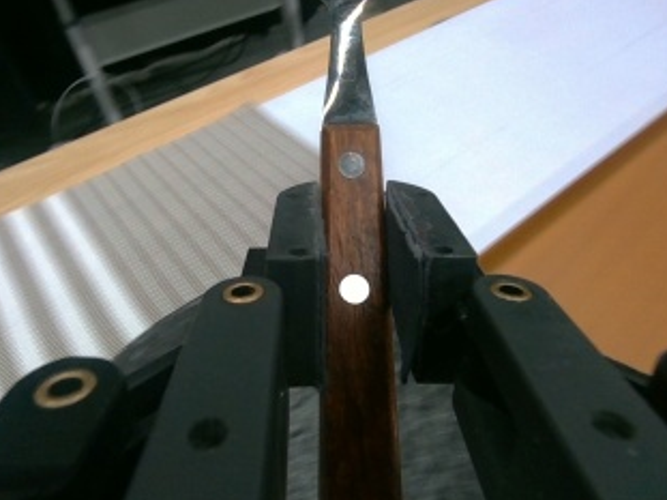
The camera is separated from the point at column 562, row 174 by 28.7 cm.
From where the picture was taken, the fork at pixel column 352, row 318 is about 9.7 cm away.
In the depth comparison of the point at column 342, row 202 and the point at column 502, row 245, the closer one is the point at column 342, row 202.
